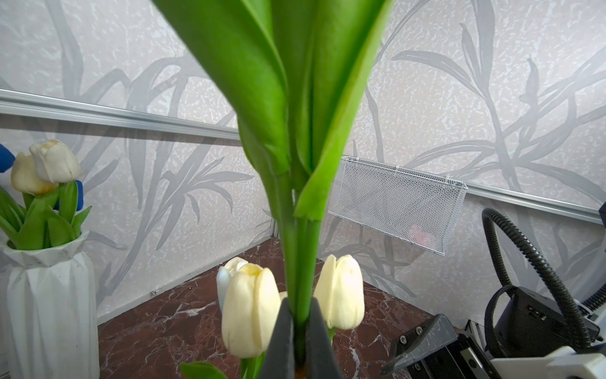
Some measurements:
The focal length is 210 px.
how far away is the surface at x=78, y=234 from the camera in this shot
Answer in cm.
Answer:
27.5 centimetres
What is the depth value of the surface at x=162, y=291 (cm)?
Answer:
55.1 centimetres
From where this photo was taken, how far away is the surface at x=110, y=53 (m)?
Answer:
0.376 metres
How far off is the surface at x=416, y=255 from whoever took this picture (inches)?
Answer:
27.4 inches
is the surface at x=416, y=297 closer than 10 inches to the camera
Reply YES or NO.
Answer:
NO
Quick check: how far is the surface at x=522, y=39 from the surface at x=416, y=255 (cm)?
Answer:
60.1 centimetres
